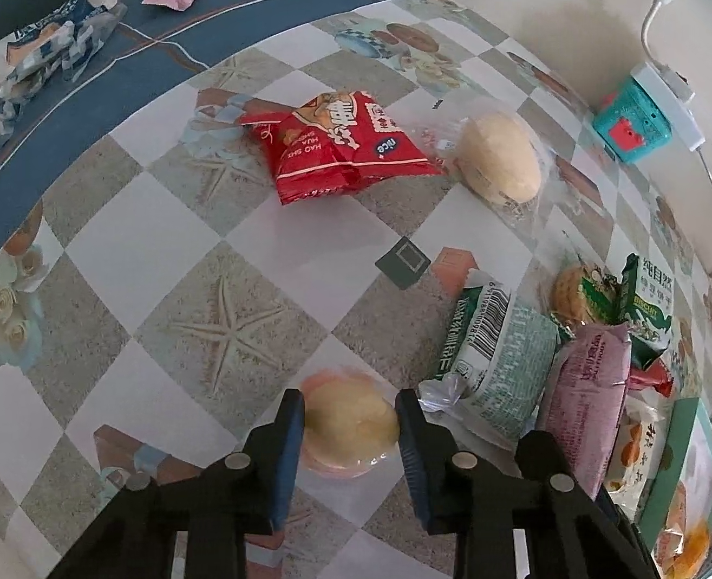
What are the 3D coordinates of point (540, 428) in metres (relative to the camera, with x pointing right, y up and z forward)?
(0.080, -0.058, 0.118)

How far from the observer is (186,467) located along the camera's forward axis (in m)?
0.11

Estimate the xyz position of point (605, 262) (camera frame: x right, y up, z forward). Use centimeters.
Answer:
(20.1, 2.6, 21.4)

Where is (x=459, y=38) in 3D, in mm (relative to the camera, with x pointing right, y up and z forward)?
(112, 271, 270)

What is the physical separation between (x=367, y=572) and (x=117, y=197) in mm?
226

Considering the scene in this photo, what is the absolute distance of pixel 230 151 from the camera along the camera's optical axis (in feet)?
0.53

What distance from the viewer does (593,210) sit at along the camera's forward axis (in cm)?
22.9

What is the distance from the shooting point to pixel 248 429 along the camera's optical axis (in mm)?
124

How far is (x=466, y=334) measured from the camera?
0.445 feet

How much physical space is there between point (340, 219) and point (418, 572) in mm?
183

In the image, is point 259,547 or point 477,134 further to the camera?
point 477,134

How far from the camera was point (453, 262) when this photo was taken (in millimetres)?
173

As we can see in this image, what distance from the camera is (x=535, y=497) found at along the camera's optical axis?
2.44 inches

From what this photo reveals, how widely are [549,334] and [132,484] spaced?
17.9 cm

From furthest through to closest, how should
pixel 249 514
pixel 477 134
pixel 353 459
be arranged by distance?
pixel 477 134 → pixel 353 459 → pixel 249 514

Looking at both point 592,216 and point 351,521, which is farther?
point 592,216

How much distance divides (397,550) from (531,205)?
22.5 cm

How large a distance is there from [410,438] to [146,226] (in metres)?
0.15

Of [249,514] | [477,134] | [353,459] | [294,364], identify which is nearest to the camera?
[249,514]

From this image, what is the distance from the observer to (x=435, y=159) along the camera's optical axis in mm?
189

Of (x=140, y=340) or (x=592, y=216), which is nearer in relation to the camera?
(x=140, y=340)

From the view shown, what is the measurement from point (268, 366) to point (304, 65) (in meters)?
0.20

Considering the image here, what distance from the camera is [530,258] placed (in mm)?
189
